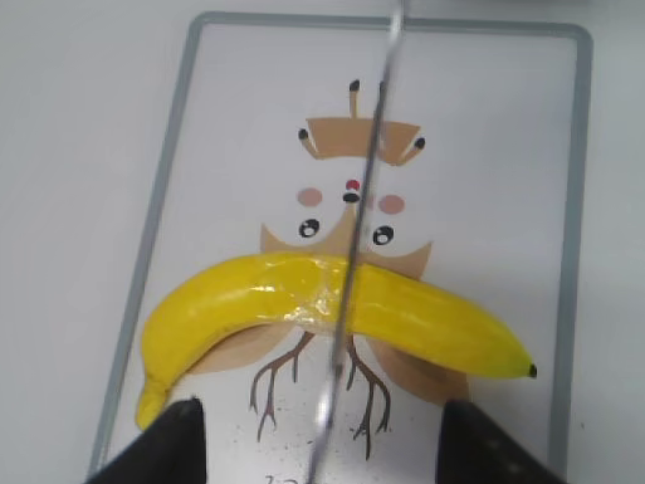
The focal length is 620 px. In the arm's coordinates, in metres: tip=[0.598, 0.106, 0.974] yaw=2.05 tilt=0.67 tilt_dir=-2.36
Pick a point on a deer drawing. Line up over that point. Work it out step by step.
Deer drawing: at (350, 203)
Spot straight below the gripper: (404, 458)
Offset right in the picture ≈ -0.023 m
Offset up in the picture ≈ 0.133 m
Picture right, in the arm's axes = (cos(yaw), sin(yaw)) = (cos(2.05), sin(2.05)) = (-0.461, 0.887)
Picture up, in the arm's axes = (-sin(yaw), cos(yaw)) = (-0.887, -0.461)
Move = offset right * picture right + offset up * picture up = -0.023 * (-0.461, 0.887) + 0.133 * (-0.887, -0.461) = (-0.107, -0.082) m
New position = tip + move = (0.598, 0.106) + (-0.107, -0.082) = (0.491, 0.024) m
Length of the move = sqrt((-0.107)^2 + (-0.082)^2) = 0.135 m
Lined up to begin with (within 0.02 m)? 0.135 >= 0.02, so no
